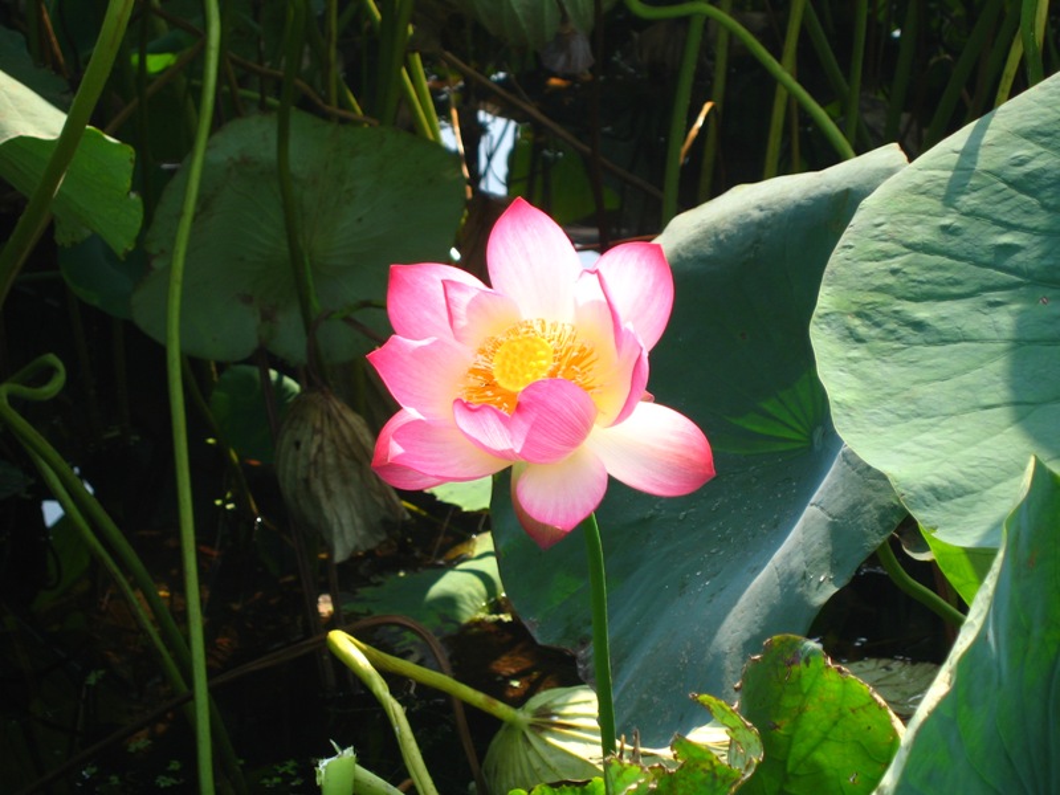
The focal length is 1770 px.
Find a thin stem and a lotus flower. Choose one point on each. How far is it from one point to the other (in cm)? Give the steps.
Thin stem: at (599, 636), depth ≈ 96.2 cm
Lotus flower: at (535, 376), depth ≈ 94.2 cm
Difference in the image plane ≈ 14.5 cm
Depth difference = 96.2 − 94.2 = 2.0 cm
Straight-line distance = √(difference in the image plane² + depth difference²) = √(14.5² + 2.0²) = 14.6 cm
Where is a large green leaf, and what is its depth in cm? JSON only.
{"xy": [763, 465], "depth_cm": 123.8}
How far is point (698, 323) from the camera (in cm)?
128.4
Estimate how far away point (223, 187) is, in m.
1.56
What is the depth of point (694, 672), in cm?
112.1
